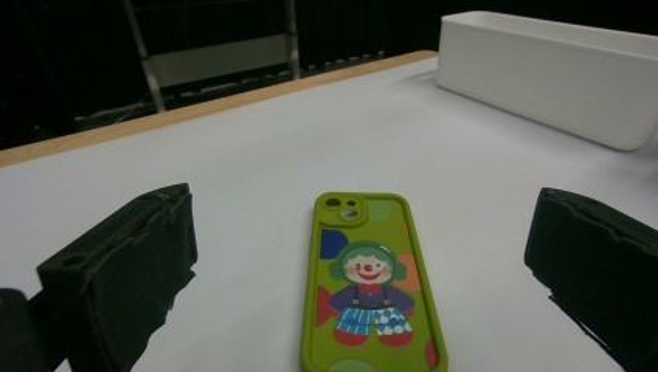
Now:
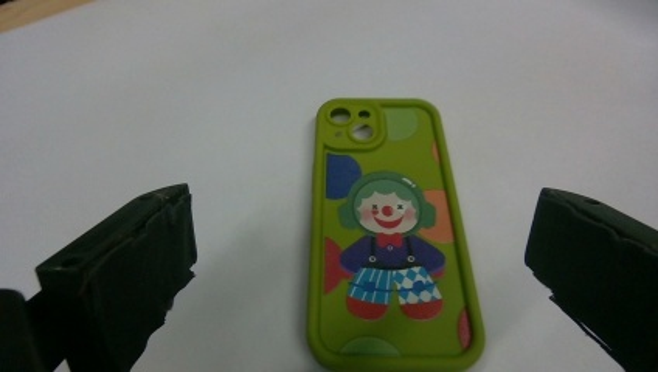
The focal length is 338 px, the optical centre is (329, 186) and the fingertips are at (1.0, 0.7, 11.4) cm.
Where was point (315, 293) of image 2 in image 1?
[308, 326]
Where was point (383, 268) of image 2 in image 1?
[364, 308]
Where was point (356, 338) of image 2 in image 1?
[341, 360]
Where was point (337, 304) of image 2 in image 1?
[326, 334]
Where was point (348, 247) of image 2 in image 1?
[336, 293]
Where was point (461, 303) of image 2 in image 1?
[428, 334]
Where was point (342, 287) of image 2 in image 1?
[330, 322]
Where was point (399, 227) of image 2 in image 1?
[377, 279]
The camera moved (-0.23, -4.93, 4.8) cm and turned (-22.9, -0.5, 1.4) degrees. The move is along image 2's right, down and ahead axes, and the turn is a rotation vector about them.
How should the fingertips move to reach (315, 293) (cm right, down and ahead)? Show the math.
In image 1: (308, 326)
Lens distortion: small
Corrected for the turn = (308, 326) rotated by (22.9, 0.5, -1.4) degrees = (314, 184)
Disparity in y = 184 - 293 = -109 px
Pixels from centre = 184 - 186 = -2 px
Depth = (focal length · move down - pixels from centre · move ahead) / disparity = (338 · (-4.93) - (-2) · 4.8) / (-109) = (-1666.34 - (-9.6)) / (-109) = -1656.74 / (-109) = 15.2 cm
Right of the camera = (x - centre x) · depth / focal length = (315 - 329) · 15.2 / 338 = -0.6 cm
Down from the camera = (y - centre y) · depth / focal length = (293 - 186) · 15.2 / 338 = 4.8 cm
From the fingertips = (right, down, depth) - fingertips = (-0.6, 4.8, 15.2) - (1.0, 0.7, 11.4) = (-1.6, 4.1, 3.8) cm
Is that point where the fingertips would close? no
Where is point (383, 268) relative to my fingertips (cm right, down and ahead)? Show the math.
In image 1: (364, 308)
Lens distortion: small
Corrected for the turn = (364, 308) rotated by (22.9, 0.5, -1.4) degrees = (366, 167)
Disparity in y = 167 - 268 = -101 px
Pixels from centre = 167 - 186 = -19 px
Depth = (focal length · move down - pixels from centre · move ahead) / disparity = (338 · (-4.93) - (-19) · 4.8) / (-101) = (-1666.34 - (-91.2)) / (-101) = -1575.14 / (-101) = 15.6 cm
Right of the camera = (x - centre x) · depth / focal length = (383 - 329) · 15.6 / 338 = 2.5 cm
Down from the camera = (y - centre y) · depth / focal length = (268 - 186) · 15.6 / 338 = 3.8 cm
From the fingertips = (right, down, depth) - fingertips = (2.5, 3.8, 15.6) - (1.0, 0.7, 11.4) = (1.5, 3.1, 4.2) cm
Is that point where the fingertips would close? no
